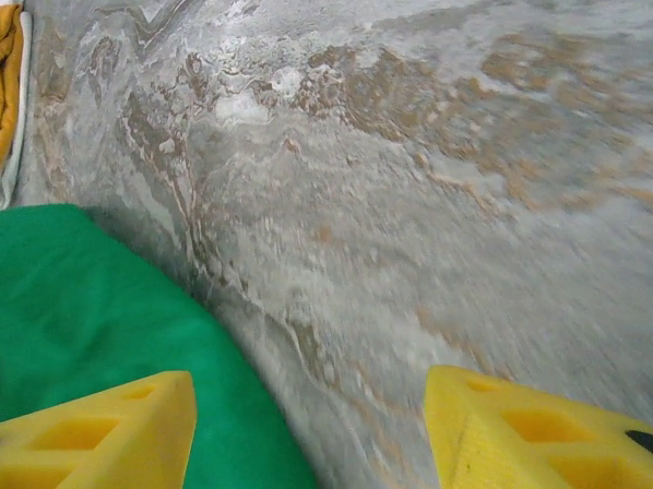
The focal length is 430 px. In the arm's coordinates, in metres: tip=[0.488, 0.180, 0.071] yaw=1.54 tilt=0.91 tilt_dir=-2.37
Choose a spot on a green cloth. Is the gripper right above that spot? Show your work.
Green cloth: pixel (64, 317)
Where the gripper would land: (418, 358)
Error right in the picture ≈ -0.141 m
Error up in the picture ≈ 0.011 m
Picture right, in the arm's axes = (cos(yaw), sin(yaw)) = (cos(1.54), sin(1.54)) = (0.031, 1.000)
Picture up, in the arm's axes = (-sin(yaw), cos(yaw)) = (-1.000, 0.031)
Move = error right × picture right + error up × picture up = -0.141 × (0.031, 1.000) + 0.011 × (-1.000, 0.031) = (-0.015, -0.141) m
Target = tip + move = (0.488, 0.180) + (-0.015, -0.141) = (0.473, 0.039) m
Length of the move = √((-0.015)² + (-0.141)²) = 0.142 m
Lined up (within 0.02 m)? 0.142 ≥ 0.02, so no
